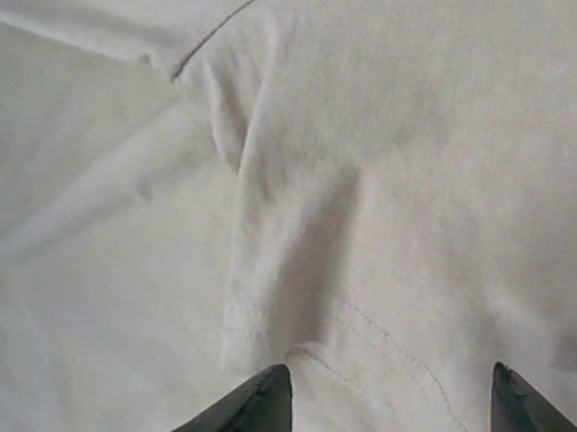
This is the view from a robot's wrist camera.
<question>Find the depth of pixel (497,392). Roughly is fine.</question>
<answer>13cm</answer>
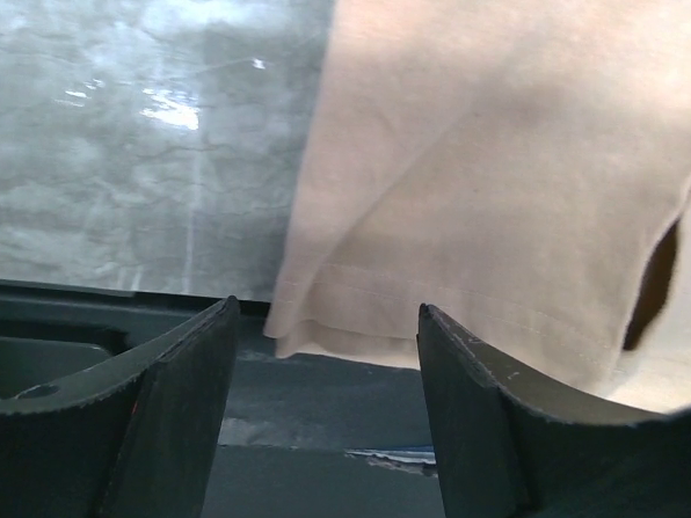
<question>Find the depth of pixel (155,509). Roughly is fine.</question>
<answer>9cm</answer>
